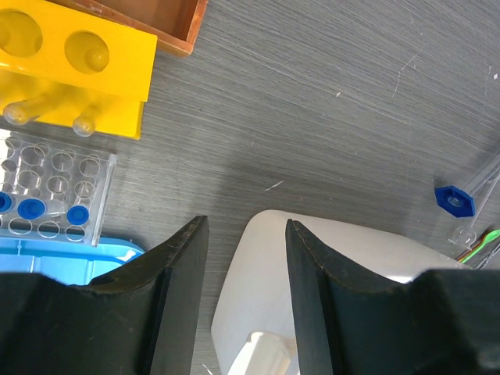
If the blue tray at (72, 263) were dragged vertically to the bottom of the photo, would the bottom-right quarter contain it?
No
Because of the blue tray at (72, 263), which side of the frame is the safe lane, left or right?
Right
